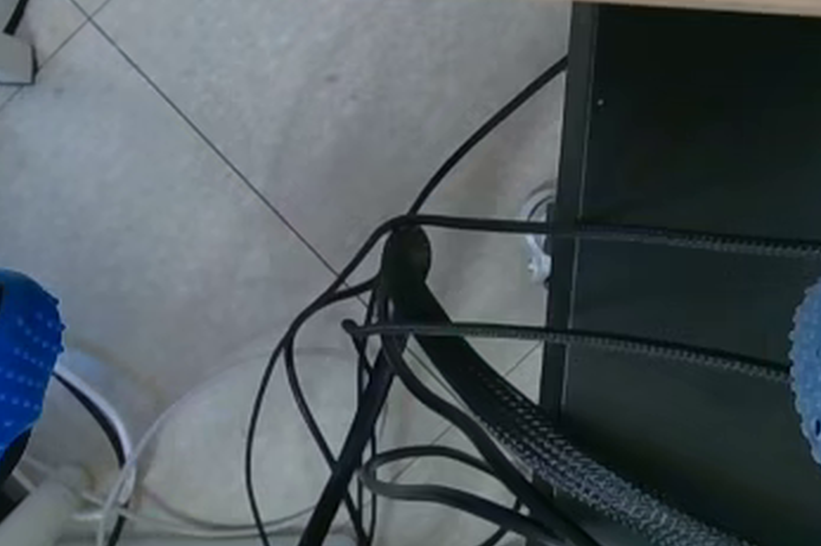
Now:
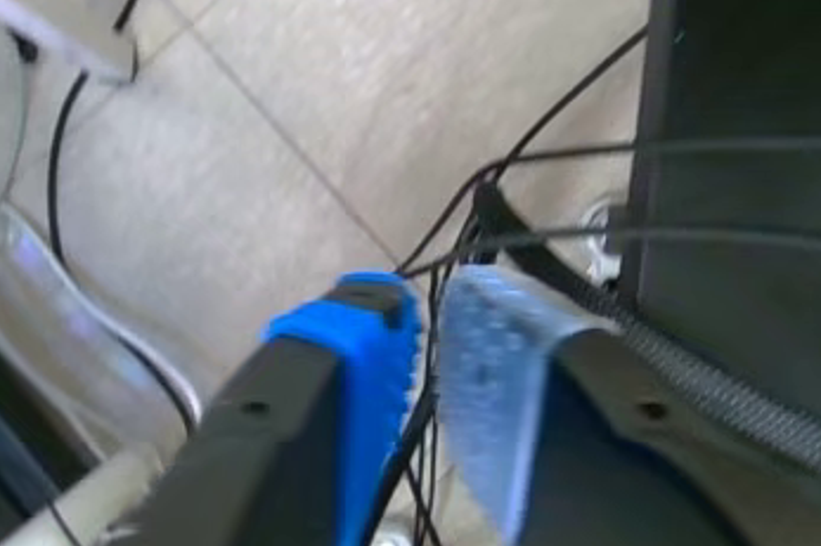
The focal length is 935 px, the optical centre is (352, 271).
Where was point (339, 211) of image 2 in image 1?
[264, 215]
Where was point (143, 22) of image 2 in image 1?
[39, 18]
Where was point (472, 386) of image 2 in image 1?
on the gripper
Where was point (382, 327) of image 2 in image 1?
on the gripper
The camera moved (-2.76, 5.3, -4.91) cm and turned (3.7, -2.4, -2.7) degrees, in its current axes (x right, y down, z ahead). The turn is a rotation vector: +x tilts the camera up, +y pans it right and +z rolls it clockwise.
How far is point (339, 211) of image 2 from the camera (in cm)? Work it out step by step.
Same point in image 1: (264, 215)
Lens distortion: small
With the camera's turn undone = (264, 215) rotated by (-3.7, 2.4, 2.7) degrees = (305, 272)
Parallax in y = 272 - 211 = 61 px
Pixels from centre = 272 - 271 = 1 px
Depth = (focal length * move down - pixels from centre * move ahead) / parallax = (935 * 5.3 - 1 * (-4.91)) / 61 = (4955.5 - (-4.91)) / 61 = 4960.41 / 61 = 81.3 cm
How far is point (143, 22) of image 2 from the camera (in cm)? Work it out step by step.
Same point in image 1: (39, 18)
Lens distortion: small
With the camera's turn undone = (39, 18) rotated by (-3.7, 2.4, 2.7) degrees = (97, 71)
Parallax in y = 71 - 22 = 49 px
Pixels from centre = 71 - 271 = -200 px
Depth = (focal length * move down - pixels from centre * move ahead) / parallax = (935 * 5.3 - (-200) * (-4.91)) / 49 = (4955.5 - 982) / 49 = 3973.5 / 49 = 81.1 cm
